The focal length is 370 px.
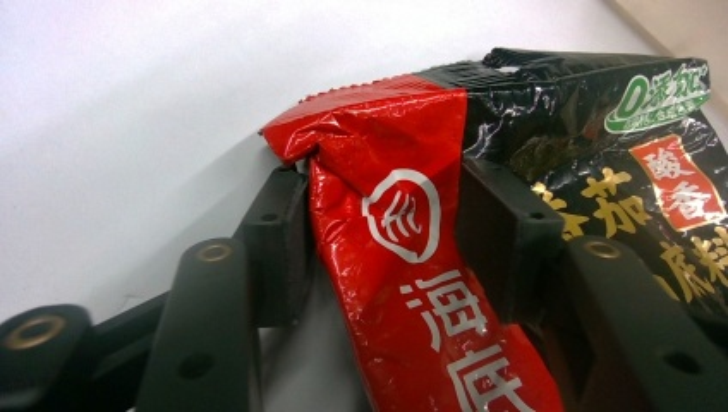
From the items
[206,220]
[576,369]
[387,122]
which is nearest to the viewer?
[576,369]

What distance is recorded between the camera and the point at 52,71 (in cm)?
10.6

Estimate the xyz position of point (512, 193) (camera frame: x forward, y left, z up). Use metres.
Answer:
(0.078, -0.031, 0.003)

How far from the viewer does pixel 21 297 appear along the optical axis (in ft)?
0.290

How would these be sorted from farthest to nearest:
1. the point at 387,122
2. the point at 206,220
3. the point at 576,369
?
the point at 206,220 → the point at 387,122 → the point at 576,369

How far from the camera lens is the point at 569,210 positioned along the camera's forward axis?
0.109 meters

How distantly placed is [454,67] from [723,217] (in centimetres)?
10.3

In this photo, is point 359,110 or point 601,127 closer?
point 359,110

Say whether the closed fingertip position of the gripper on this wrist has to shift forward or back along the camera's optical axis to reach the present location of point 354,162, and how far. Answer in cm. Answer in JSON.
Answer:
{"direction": "back", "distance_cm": 2.5}

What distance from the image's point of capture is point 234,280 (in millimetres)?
63

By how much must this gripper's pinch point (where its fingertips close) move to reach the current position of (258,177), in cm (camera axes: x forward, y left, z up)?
(0.4, 3.6, 0.4)

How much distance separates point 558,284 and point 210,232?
8.6cm

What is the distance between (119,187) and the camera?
0.101m

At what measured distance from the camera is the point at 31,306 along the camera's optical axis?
8.8cm

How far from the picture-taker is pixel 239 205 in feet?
0.354

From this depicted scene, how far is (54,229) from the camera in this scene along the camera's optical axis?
0.309 feet

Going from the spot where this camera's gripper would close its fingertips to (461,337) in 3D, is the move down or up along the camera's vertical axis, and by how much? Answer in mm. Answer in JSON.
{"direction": "down", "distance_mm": 34}

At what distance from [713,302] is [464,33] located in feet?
0.402

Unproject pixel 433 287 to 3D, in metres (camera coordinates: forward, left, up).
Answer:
(0.089, -0.017, -0.019)

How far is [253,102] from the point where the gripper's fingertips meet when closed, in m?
0.051

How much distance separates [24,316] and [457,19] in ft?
0.533

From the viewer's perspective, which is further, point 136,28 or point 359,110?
point 136,28

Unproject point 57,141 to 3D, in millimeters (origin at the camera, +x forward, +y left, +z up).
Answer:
(101, 84, 18)

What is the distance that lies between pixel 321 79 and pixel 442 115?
0.057 m

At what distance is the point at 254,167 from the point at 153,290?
0.142 feet

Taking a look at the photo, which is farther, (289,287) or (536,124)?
(536,124)

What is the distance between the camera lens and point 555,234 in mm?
69
